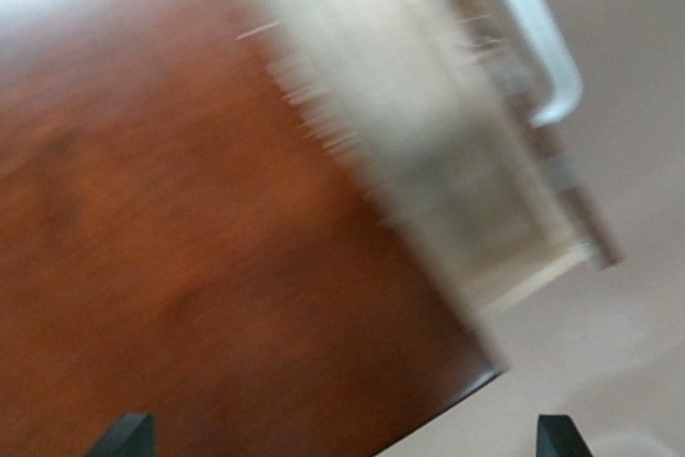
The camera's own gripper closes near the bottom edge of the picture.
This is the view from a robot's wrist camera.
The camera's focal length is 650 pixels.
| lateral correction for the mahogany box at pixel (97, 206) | left |
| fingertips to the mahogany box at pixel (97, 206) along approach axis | 12.7 cm |
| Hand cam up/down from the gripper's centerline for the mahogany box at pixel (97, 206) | up |
